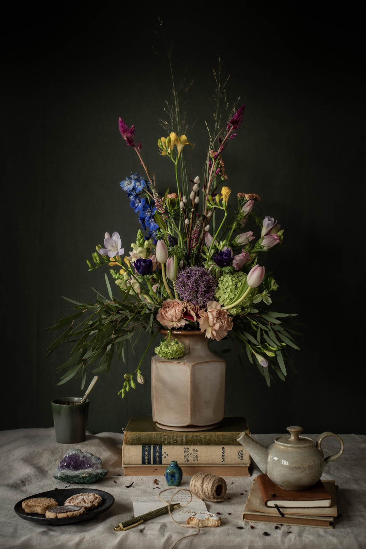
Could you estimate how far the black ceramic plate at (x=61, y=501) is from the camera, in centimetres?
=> 129.2 cm.
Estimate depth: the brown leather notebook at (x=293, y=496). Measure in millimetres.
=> 1250 mm.
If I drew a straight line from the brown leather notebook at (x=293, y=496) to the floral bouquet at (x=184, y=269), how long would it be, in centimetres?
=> 46.8 cm.
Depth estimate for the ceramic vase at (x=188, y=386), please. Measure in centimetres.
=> 145.7 cm.
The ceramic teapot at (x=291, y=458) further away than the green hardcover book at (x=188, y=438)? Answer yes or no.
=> No.
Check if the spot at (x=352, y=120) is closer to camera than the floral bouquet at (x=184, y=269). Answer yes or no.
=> No.
